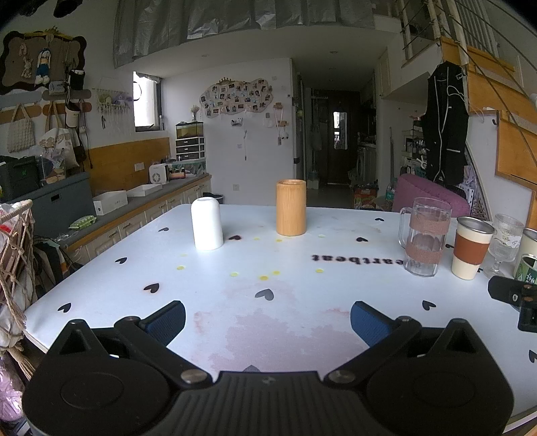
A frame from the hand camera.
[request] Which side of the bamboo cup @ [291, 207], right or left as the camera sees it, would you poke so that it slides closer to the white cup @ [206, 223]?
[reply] Right
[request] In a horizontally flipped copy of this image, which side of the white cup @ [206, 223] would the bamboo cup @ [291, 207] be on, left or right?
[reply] Left
